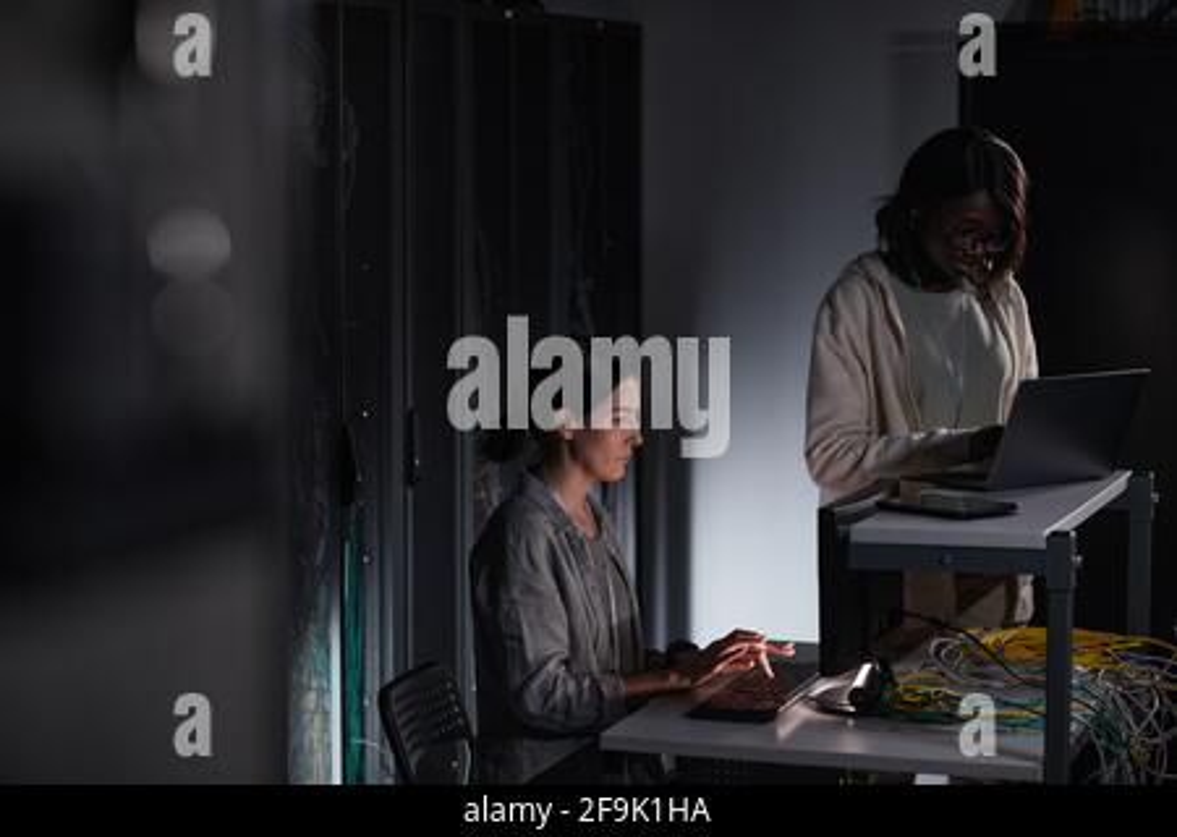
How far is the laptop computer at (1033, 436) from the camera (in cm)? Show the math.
Opposite edges: (935, 482), (1148, 370)
Physical size ≈ 36.8 cm
Size in pixels = √((1148 - 935)² + (482 - 370)²) = 241 px
Focal length ≈ 1880 px
Depth = focal length · physical size / size in pixels = 1880 · 36.8 / 241 = 287.1 cm
